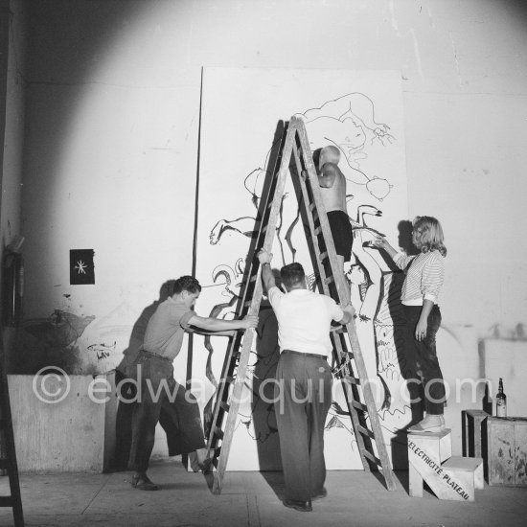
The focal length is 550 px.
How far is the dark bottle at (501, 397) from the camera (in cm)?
453.1
